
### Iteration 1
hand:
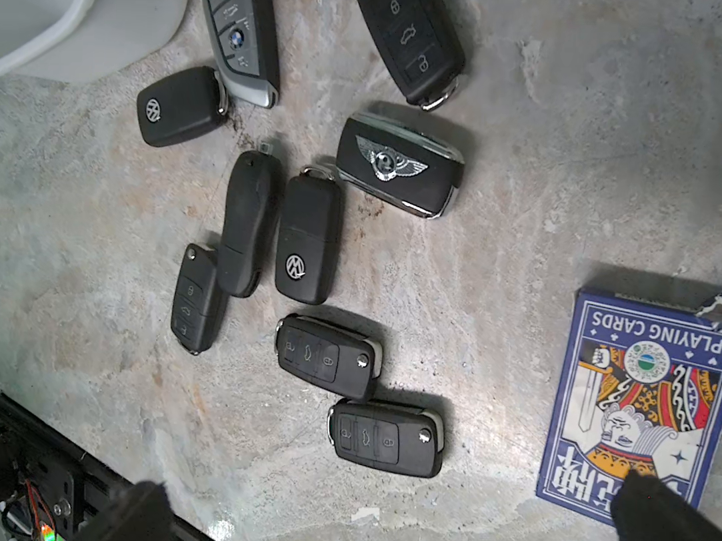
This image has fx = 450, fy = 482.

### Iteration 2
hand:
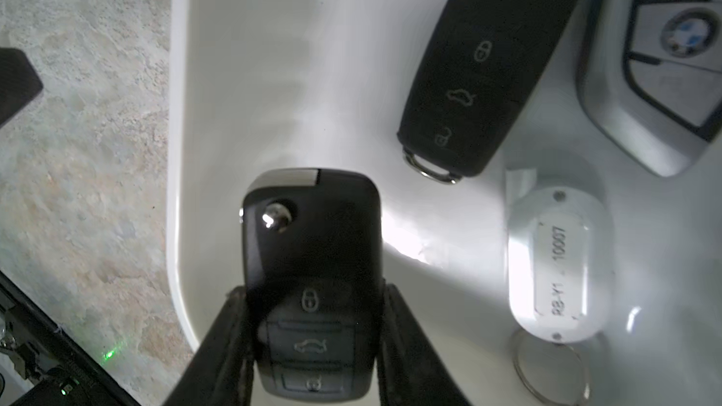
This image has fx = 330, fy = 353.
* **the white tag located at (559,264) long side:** 54 millimetres
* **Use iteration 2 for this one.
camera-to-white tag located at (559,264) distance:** 109 millimetres
